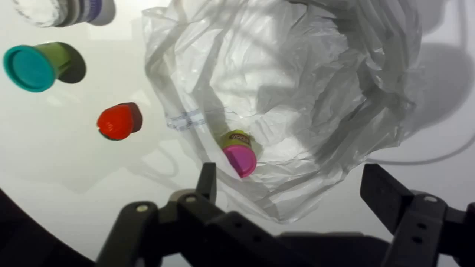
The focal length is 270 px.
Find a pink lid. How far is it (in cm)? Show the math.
Pixel: (243, 160)
Edges: (231, 164), (253, 151)
Size in the image = sqrt((253 - 231)^2 + (164 - 151)^2) = 26 px
Real size ≈ 3.2 cm
Distance from the camera = focal length * real size / size in the image = 270 * 3.2 / 26 = 33.2 cm
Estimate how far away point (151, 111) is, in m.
0.39
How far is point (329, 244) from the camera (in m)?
0.09
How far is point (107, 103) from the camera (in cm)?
37.9
